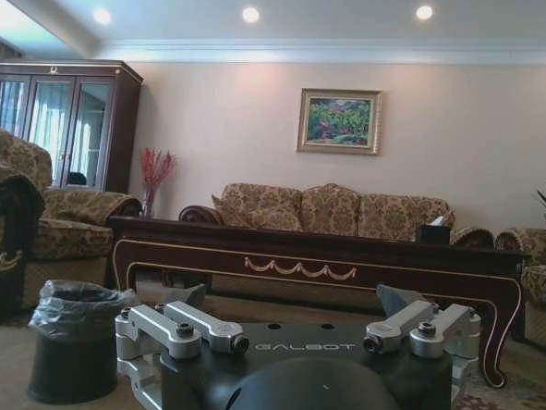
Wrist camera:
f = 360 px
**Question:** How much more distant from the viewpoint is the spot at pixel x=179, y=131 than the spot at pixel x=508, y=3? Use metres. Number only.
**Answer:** 0.97

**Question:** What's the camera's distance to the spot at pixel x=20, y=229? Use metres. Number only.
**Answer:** 1.56

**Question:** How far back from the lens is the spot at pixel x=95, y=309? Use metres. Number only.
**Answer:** 0.95

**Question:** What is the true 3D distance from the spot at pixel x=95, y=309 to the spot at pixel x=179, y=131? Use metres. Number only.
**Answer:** 3.11

